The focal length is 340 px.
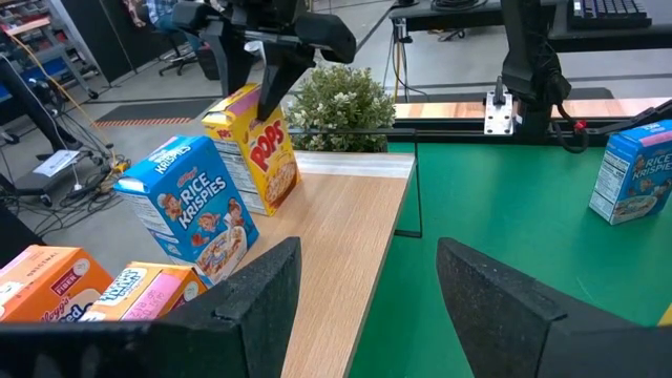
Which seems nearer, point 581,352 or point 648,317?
point 581,352

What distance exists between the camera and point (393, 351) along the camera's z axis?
385mm

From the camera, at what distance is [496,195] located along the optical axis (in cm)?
53.9

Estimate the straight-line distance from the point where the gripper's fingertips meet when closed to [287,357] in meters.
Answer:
0.18

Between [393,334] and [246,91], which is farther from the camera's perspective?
[393,334]

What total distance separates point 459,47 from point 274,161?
3.48 meters

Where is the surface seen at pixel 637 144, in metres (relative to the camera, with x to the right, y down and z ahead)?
(0.342, -0.055, 0.385)

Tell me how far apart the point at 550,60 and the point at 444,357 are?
1.576 feet

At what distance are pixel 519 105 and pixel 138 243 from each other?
205.0cm

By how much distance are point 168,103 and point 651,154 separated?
3992 millimetres

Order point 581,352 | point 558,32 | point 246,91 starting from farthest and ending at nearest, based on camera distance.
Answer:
point 558,32
point 246,91
point 581,352

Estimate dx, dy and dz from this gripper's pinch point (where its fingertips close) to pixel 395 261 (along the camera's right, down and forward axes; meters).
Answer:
(0.069, 0.079, 0.371)

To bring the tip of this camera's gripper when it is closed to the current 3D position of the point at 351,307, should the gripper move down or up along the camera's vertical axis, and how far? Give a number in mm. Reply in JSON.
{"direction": "down", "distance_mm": 73}

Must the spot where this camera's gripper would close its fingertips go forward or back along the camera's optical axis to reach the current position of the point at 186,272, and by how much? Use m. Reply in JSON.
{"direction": "forward", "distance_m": 0.058}

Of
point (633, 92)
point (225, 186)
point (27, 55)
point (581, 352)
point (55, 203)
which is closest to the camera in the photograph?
point (581, 352)

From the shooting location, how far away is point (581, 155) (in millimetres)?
569

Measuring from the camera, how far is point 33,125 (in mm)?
3717

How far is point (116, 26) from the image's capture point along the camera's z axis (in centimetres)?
420.0

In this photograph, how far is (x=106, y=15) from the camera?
4093 millimetres

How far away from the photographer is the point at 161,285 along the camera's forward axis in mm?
162

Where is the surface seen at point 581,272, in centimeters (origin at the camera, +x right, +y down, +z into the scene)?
(29.6, 9.8, 41.1)

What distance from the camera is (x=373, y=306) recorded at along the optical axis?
0.43 meters

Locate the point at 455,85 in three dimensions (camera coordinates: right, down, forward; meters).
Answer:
(0.935, -0.858, 2.728)

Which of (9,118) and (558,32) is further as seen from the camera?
(9,118)

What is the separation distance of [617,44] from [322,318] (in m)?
1.00

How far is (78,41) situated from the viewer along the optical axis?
3984 mm

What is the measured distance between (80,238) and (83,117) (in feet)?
7.32
